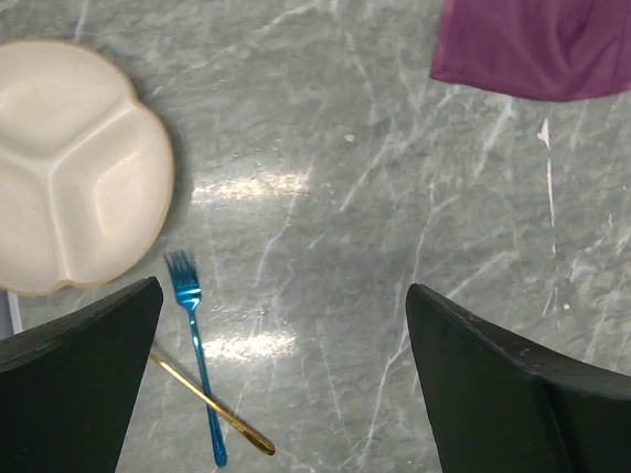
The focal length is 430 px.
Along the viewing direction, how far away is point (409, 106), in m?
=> 0.392
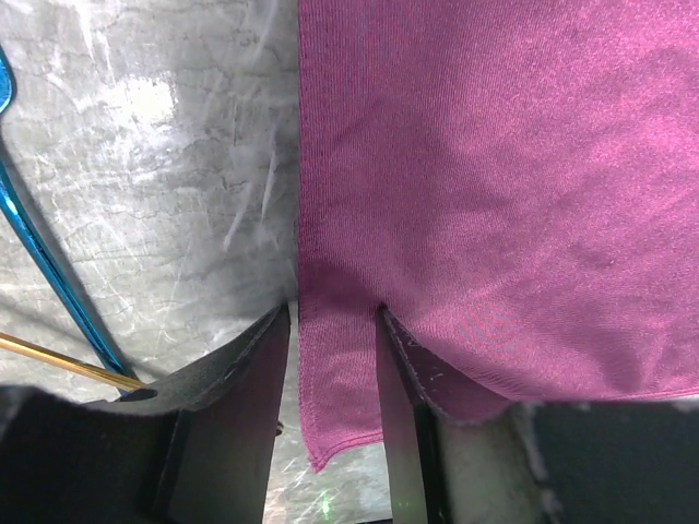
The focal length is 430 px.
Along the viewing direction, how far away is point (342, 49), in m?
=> 0.097
